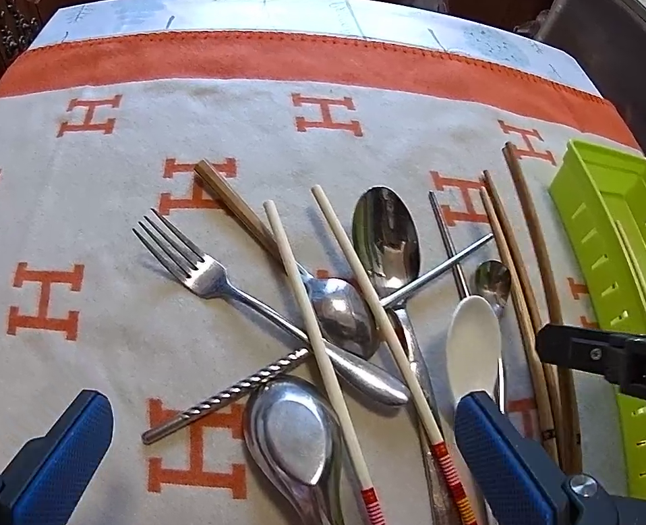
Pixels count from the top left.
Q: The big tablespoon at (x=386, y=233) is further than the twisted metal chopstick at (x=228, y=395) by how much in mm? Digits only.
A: 38
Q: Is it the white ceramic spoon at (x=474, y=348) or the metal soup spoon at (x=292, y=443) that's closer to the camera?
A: metal soup spoon
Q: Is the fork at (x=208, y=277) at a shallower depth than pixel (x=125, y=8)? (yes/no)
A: Yes.
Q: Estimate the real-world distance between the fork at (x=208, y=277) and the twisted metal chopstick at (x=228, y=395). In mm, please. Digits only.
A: 64
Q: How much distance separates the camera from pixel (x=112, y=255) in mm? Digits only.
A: 209
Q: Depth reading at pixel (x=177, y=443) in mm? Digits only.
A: 169
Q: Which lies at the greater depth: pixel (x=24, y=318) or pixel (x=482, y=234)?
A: pixel (x=482, y=234)
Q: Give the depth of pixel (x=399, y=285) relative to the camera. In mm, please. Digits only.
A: 217
